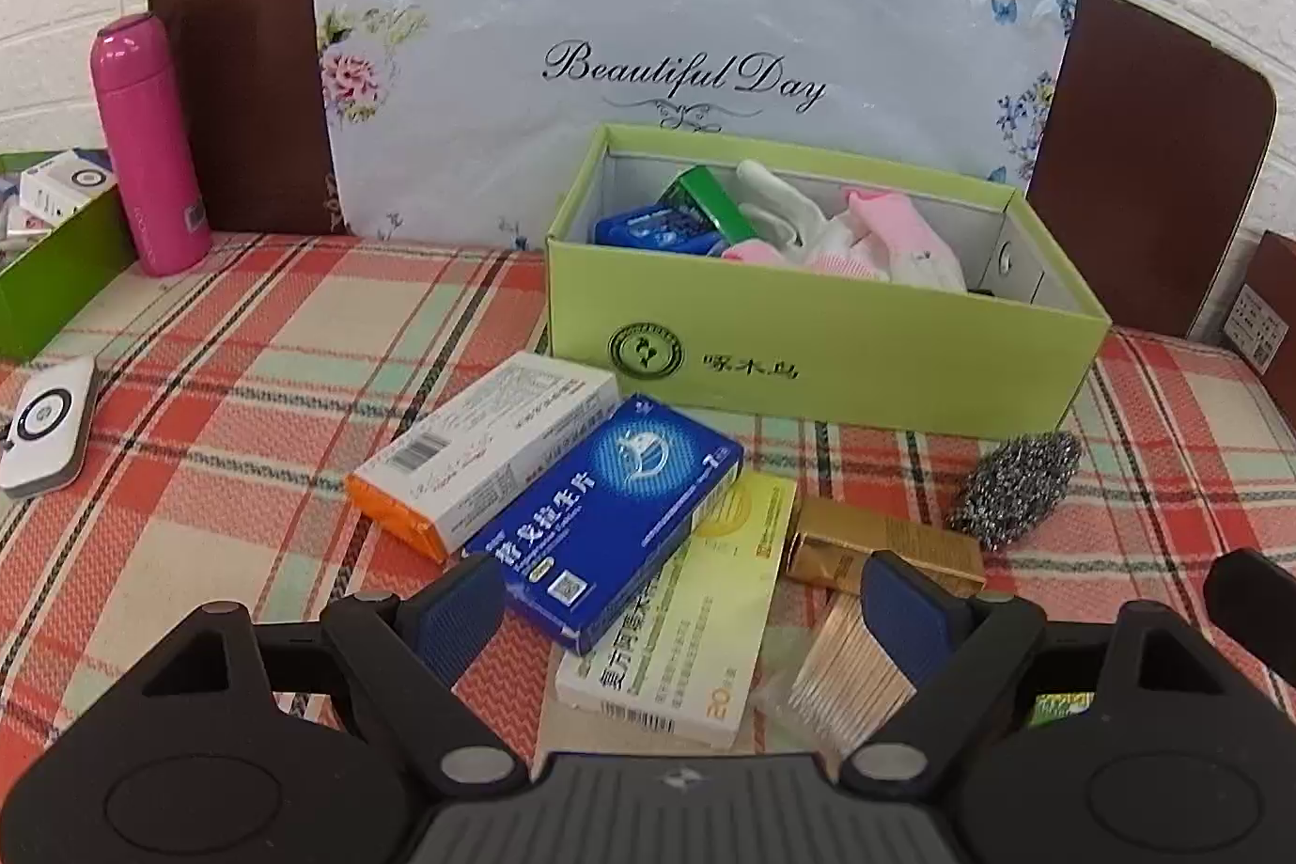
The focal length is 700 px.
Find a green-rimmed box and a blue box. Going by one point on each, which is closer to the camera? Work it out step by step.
Green-rimmed box: pixel (703, 334), depth ≈ 32.2 cm
Blue box: pixel (594, 528), depth ≈ 25.1 cm
Depths: 25.1 < 32.2
Closer to the camera: blue box
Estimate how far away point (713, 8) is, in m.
0.366
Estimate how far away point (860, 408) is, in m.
0.347
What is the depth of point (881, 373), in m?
0.331
